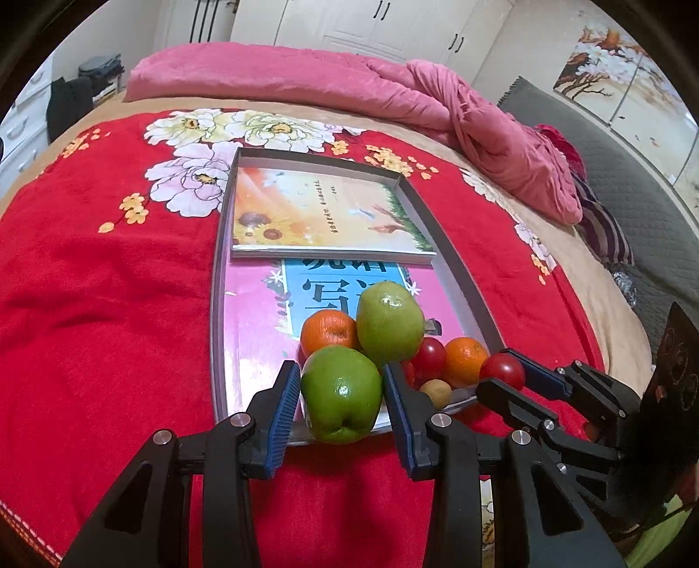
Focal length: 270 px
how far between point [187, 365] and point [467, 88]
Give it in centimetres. Close to 96.5 centimetres.
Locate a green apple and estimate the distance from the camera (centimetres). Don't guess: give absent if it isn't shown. [342, 395], 10.6 centimetres
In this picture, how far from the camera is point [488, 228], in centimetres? That's 37.2 centimetres.
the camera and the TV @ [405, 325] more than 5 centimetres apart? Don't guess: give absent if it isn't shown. absent
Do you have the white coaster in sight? no
